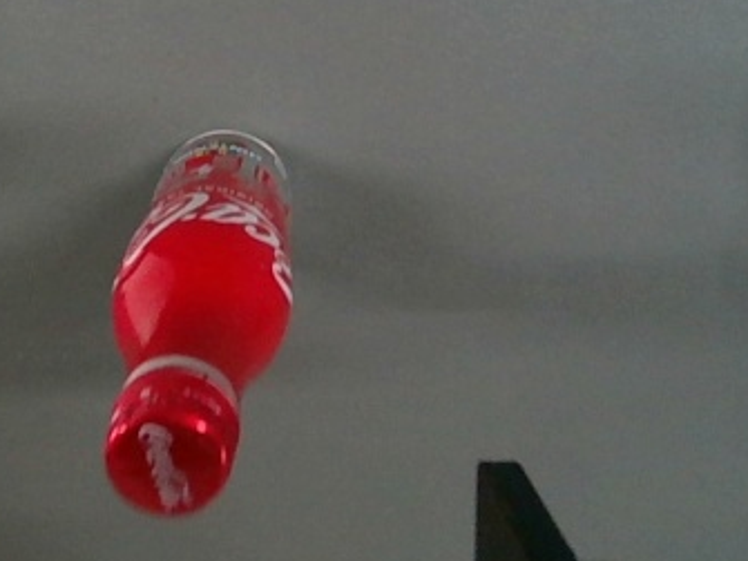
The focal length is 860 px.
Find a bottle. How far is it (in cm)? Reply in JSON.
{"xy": [204, 273], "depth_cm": 22.3}
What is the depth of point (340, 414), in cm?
37.7
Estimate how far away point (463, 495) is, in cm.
39.0
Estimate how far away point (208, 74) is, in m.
0.33
